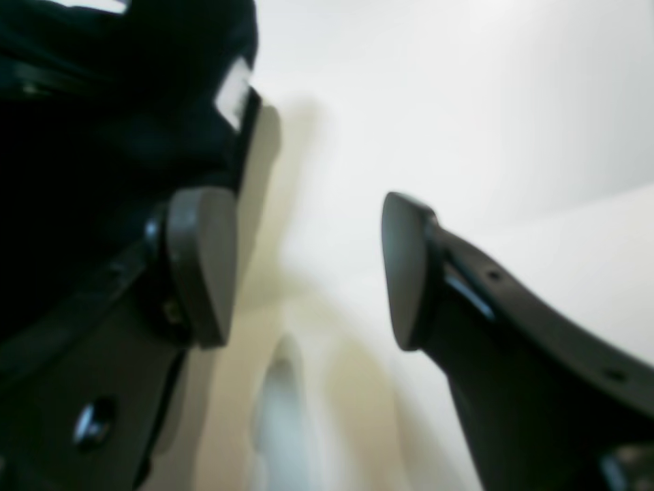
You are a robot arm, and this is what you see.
Please report how much more distance separates the camera from the point at (447, 59) than from the point at (537, 318).
Answer: The gap is 15.2 cm.
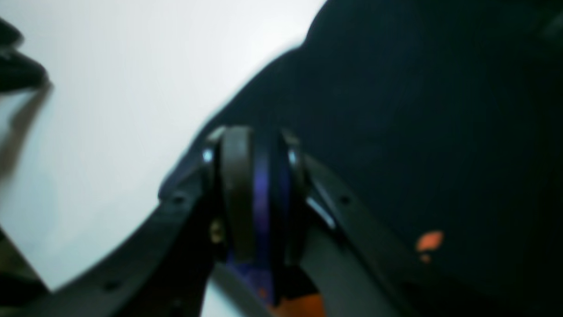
Please report how much more distance separates the camera from the point at (177, 115) than from the point at (510, 251).
Answer: The gap is 7.7 cm.
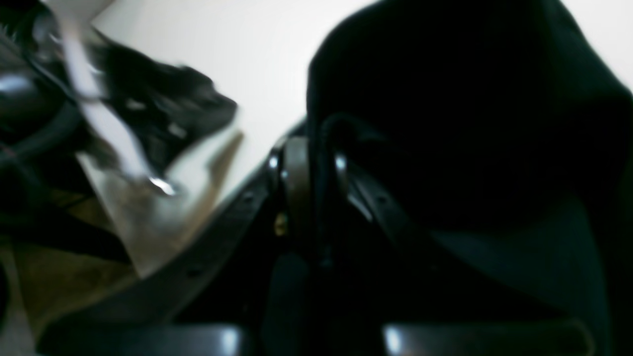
Please report how much more distance separates the camera from the point at (169, 49) than from the point at (302, 70).
Answer: The gap is 6.2 cm.
